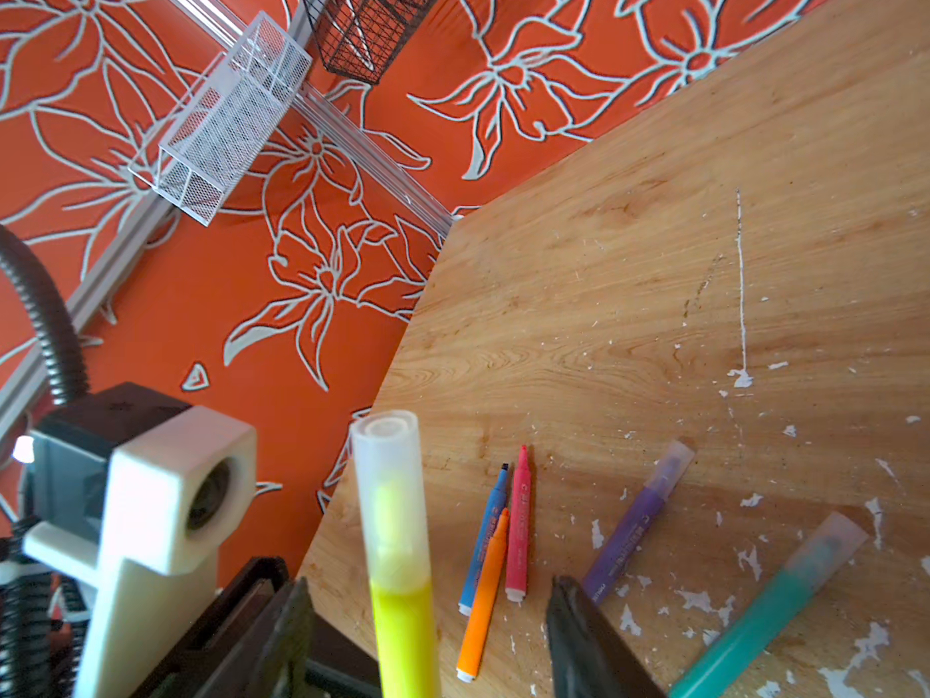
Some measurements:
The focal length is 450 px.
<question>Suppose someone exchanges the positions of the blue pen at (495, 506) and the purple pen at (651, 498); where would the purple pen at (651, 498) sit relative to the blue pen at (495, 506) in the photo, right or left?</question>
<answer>left</answer>
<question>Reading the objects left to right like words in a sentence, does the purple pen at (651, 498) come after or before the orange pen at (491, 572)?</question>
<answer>after</answer>
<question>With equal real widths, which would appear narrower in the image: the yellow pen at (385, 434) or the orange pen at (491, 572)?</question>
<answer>the orange pen</answer>
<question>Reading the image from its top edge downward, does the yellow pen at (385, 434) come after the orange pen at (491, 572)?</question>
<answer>no</answer>
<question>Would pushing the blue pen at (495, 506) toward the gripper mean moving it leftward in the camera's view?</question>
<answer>yes</answer>
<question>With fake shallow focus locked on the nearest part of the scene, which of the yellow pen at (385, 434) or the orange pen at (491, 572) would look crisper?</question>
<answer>the yellow pen</answer>
